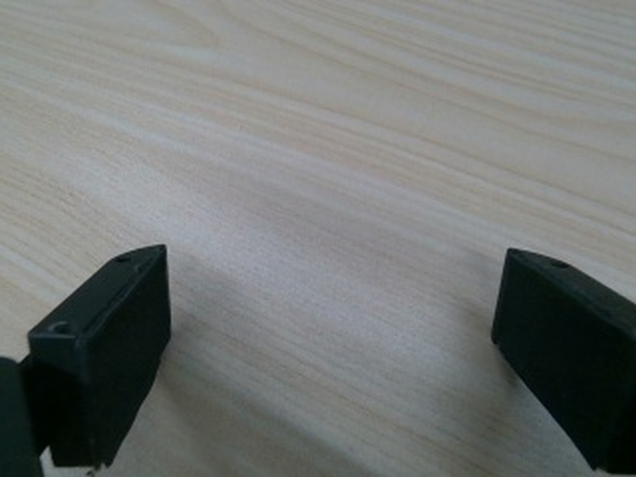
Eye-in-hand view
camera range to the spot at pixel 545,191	13 cm
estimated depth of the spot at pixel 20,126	13 cm
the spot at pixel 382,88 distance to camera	15 cm
